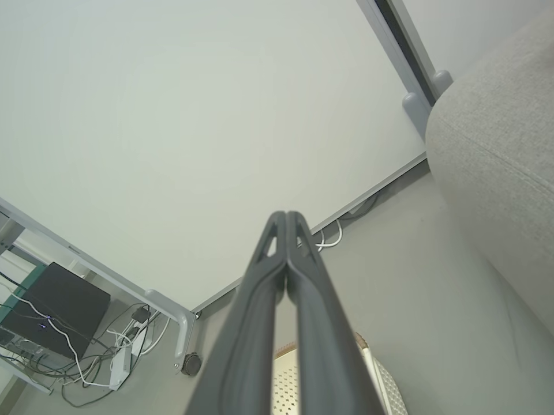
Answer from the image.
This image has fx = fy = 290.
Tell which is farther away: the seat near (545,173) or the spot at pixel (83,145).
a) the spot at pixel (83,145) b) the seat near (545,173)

a

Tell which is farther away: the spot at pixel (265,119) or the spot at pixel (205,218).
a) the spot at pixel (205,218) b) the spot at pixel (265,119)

a

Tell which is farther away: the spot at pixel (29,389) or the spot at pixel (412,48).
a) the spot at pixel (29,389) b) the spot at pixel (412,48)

a

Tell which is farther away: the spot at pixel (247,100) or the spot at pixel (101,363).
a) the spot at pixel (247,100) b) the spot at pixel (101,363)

b

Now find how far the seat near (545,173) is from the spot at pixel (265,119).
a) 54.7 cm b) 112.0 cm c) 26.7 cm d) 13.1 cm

a

